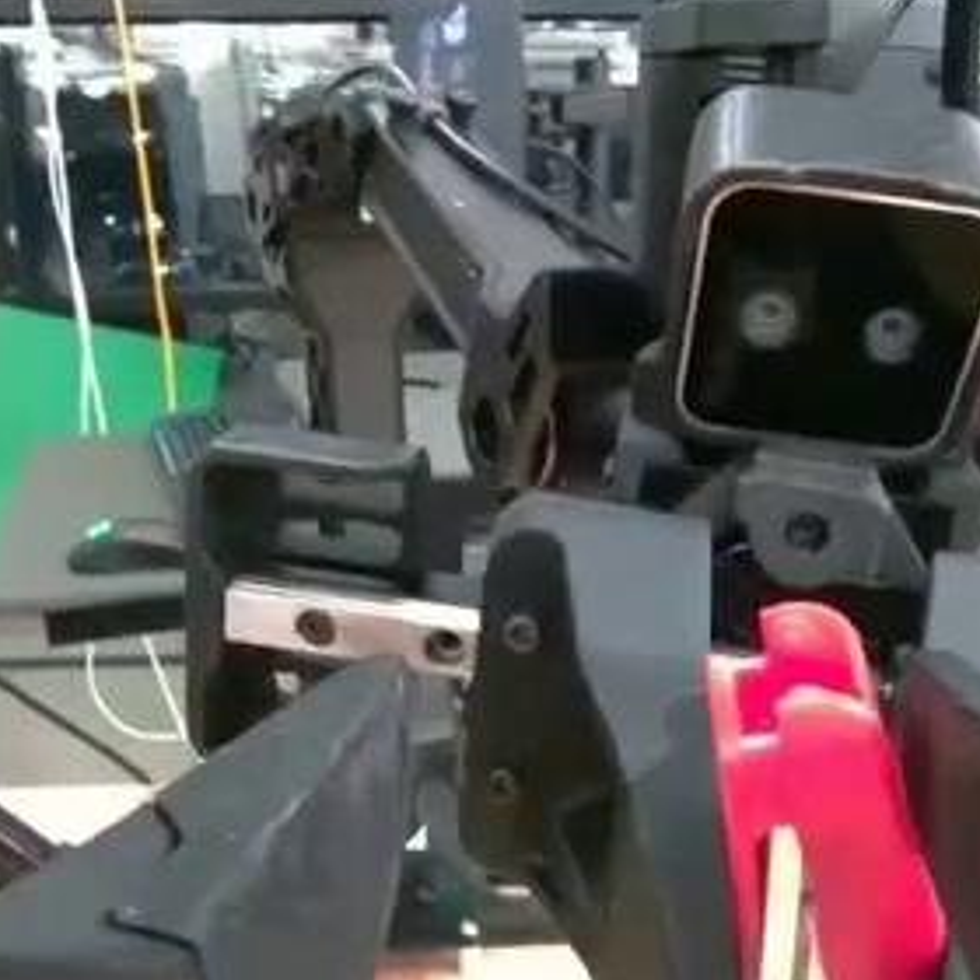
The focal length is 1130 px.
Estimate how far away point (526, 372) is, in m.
0.283
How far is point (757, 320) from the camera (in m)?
0.173
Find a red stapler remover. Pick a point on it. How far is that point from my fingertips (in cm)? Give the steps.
Where the fingertips would meet: at (671, 694), depth ≈ 10.9 cm
Red stapler remover: at (813, 813), depth ≈ 10.2 cm
Ahead = object depth - fingertip depth = 10.2 - 10.9 = -0.7 cm
Right of the fingertips ≈ 1.2 cm
Down from the fingertips ≈ 1.0 cm
Total distance = sqrt(ahead^2 + right^2 + down^2) = sqrt((-0.7)^2 + 1.2^2 + 1.0^2) = 1.7 cm
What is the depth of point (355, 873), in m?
0.085
